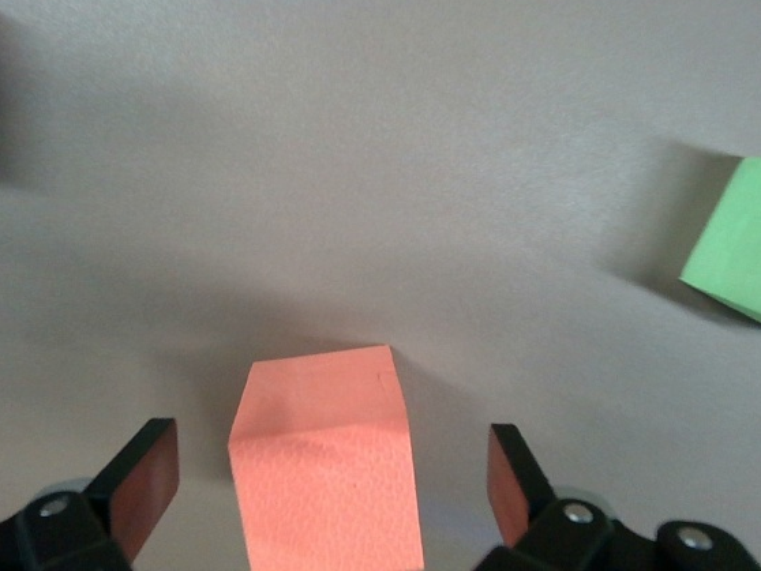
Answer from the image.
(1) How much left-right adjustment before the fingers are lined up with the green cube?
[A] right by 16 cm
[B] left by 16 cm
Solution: [A] right by 16 cm
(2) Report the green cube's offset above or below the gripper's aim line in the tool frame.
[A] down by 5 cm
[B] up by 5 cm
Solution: [B] up by 5 cm
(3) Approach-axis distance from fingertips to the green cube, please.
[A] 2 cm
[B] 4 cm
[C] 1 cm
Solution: [B] 4 cm
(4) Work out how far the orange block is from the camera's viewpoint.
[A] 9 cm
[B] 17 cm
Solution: [B] 17 cm
